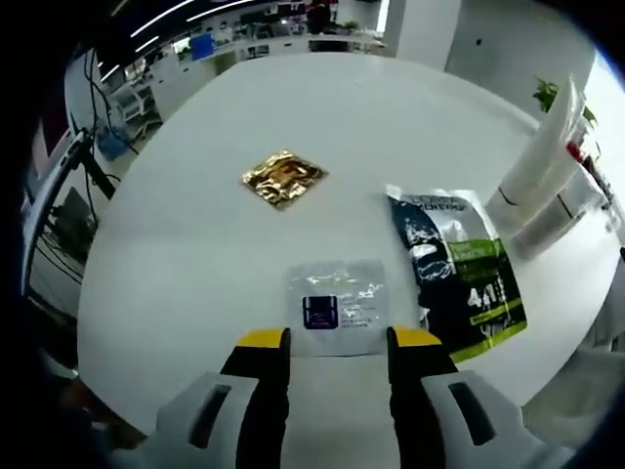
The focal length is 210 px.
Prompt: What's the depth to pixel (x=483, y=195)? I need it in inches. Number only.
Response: 7.8

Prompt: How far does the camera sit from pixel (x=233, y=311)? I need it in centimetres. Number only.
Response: 12.7

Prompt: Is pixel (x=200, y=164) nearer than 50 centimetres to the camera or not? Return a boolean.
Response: true

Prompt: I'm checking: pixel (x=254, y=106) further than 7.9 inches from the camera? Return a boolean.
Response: true

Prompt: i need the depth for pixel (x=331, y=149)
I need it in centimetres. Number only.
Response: 21.7

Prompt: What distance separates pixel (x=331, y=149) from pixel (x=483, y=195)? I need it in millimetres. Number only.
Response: 191

